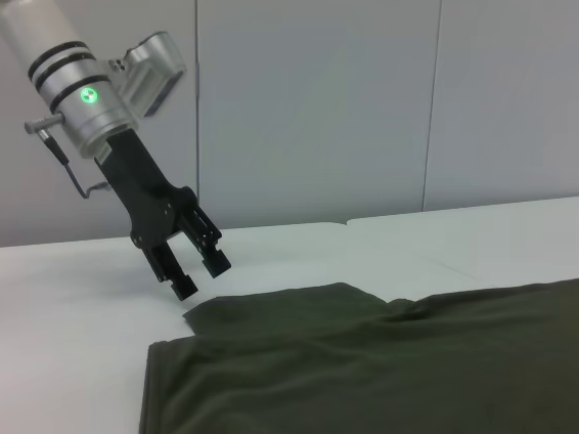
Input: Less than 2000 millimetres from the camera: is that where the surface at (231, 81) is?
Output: yes
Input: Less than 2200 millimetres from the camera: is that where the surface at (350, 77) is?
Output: yes
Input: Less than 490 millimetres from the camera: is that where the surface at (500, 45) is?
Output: no
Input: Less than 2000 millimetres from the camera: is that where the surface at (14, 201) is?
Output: yes
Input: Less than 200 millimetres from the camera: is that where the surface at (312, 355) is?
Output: no
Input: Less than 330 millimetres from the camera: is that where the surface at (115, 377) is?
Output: no
